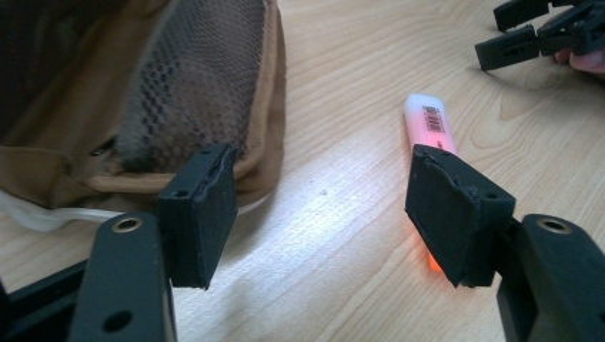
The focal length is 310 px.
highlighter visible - Yes.
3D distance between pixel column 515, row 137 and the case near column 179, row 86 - 21.6 cm.
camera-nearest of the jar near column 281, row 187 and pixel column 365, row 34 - Not in this picture.
